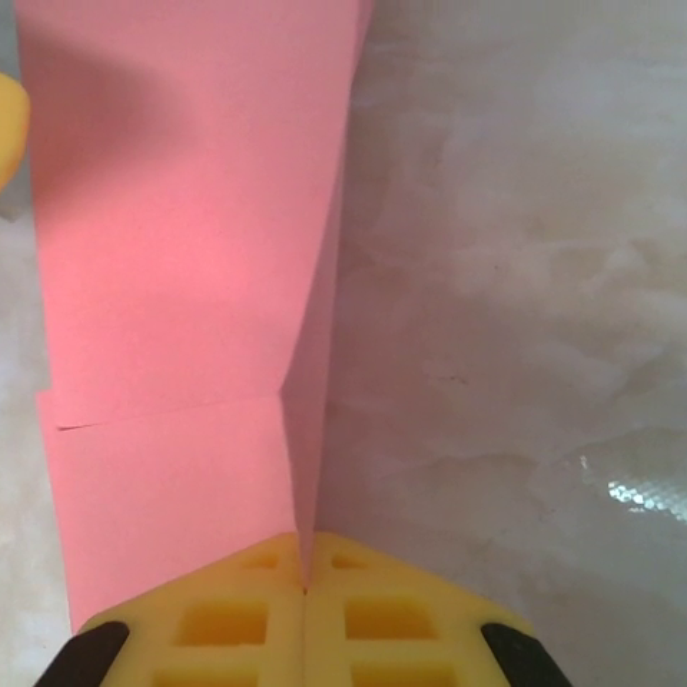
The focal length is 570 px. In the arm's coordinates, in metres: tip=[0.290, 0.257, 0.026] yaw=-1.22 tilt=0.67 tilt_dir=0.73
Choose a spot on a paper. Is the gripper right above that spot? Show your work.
Paper: at (188, 125)
Spot straight below the gripper: (335, 543)
Gap right in the picture ≈ -0.027 m
Gap up in the picture ≈ 0.087 m
Picture right, in the arm's axes = (cos(yaw), sin(yaw)) = (cos(-1.22), sin(-1.22)) = (0.344, -0.939)
Picture up, in the arm's axes = (-sin(yaw), cos(yaw)) = (0.939, 0.344)
Move = gap right × picture right + gap up × picture up = -0.027 × (0.344, -0.939) + 0.087 × (0.939, 0.344) = (0.072, 0.055) m
Target = tip + move = (0.290, 0.257) + (0.072, 0.055) = (0.362, 0.312) m
Length of the move = √(0.072² + 0.055²) = 0.091 m
Lined up (within 0.02 m)? 0.091 ≥ 0.02, so no
